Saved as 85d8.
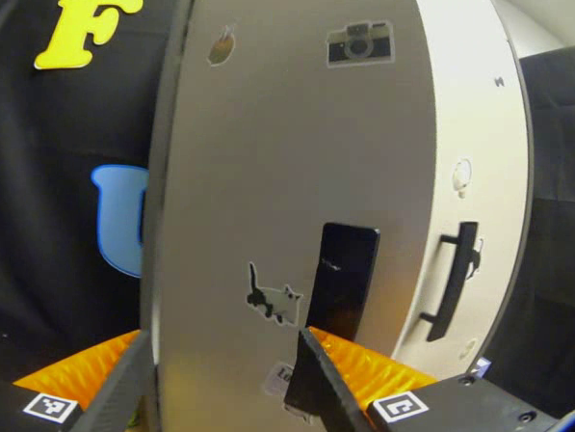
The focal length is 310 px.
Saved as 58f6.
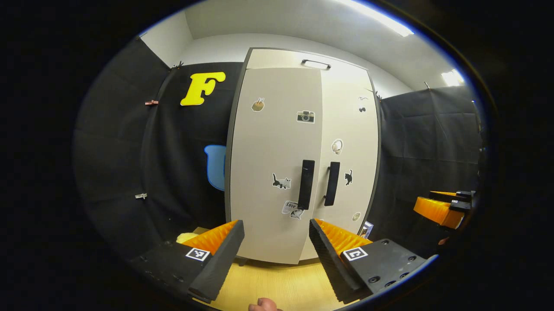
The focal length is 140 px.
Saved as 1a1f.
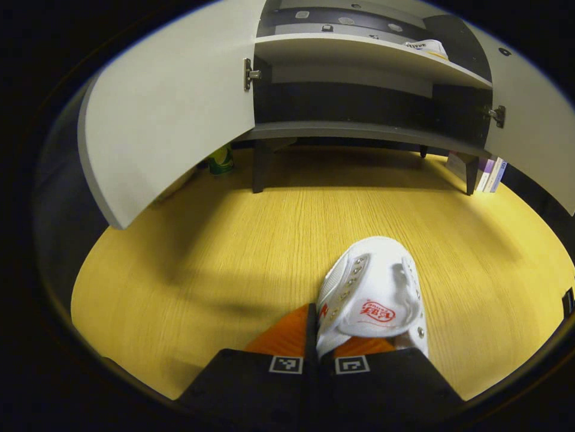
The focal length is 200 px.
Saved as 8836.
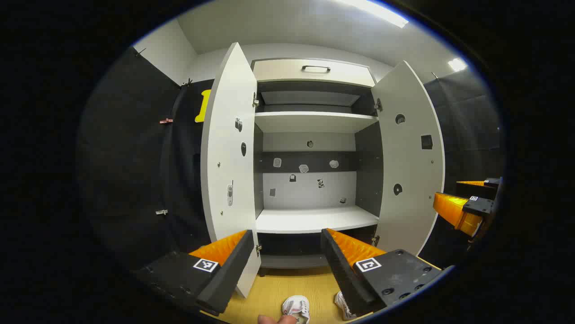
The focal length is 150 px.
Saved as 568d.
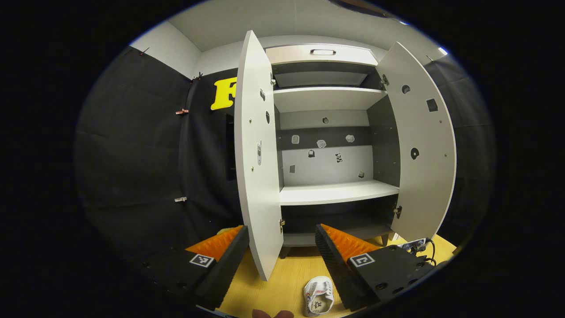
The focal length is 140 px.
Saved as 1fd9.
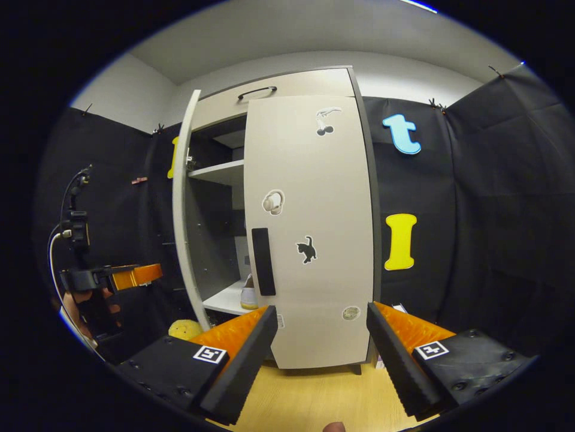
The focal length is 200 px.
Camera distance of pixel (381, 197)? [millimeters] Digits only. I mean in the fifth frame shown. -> 526
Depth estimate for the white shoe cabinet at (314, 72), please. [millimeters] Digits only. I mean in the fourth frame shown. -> 464
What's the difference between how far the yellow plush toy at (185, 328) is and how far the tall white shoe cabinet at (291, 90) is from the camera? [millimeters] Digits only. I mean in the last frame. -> 204
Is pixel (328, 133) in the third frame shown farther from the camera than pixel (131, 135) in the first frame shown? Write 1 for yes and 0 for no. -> 0
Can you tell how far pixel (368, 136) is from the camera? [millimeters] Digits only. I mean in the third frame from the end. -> 552
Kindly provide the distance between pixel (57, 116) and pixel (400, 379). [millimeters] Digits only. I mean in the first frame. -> 878
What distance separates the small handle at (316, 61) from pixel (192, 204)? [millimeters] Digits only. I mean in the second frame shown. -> 1131
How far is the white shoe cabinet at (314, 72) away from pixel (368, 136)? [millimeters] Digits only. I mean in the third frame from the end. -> 387
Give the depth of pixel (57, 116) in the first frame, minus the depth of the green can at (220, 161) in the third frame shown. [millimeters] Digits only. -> 168
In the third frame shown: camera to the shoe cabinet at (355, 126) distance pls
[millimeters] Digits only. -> 256
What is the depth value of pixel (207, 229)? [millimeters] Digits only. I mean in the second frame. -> 781
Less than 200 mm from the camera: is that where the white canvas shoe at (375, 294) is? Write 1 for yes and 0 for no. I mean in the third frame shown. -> 1
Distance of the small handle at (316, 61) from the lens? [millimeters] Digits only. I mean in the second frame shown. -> 413
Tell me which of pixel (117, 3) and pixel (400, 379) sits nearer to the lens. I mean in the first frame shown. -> pixel (400, 379)
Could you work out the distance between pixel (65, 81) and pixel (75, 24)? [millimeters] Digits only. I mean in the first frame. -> 224
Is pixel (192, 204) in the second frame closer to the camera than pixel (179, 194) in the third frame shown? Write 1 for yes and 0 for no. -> 0
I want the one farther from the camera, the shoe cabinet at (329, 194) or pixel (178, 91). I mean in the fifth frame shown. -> pixel (178, 91)
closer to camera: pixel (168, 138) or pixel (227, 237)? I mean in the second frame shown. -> pixel (227, 237)
